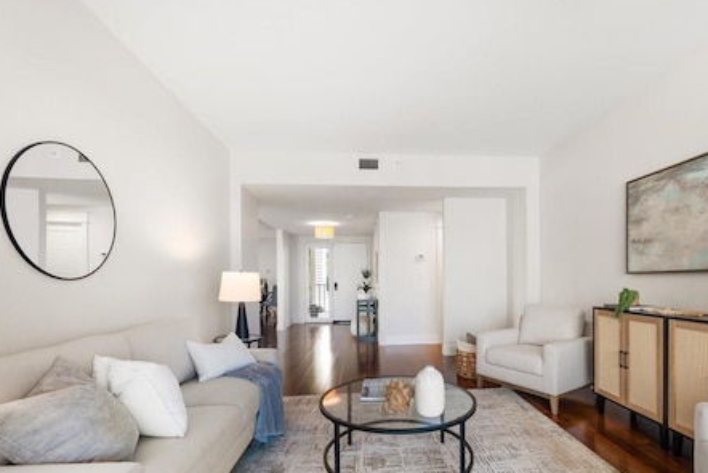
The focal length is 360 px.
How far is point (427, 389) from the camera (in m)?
1.98
